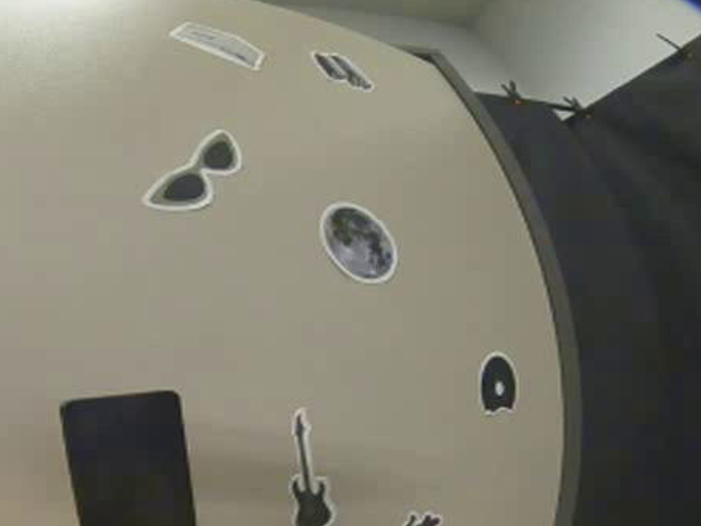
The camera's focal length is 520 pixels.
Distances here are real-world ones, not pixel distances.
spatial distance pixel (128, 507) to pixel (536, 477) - 17.9 centimeters
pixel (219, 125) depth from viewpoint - 18.7 centimeters
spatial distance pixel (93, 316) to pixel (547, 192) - 125.2 centimeters
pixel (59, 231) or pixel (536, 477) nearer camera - pixel (59, 231)
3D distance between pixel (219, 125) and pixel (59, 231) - 8.0 centimeters
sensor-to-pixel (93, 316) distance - 13.4 centimeters
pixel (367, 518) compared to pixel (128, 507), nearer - pixel (128, 507)
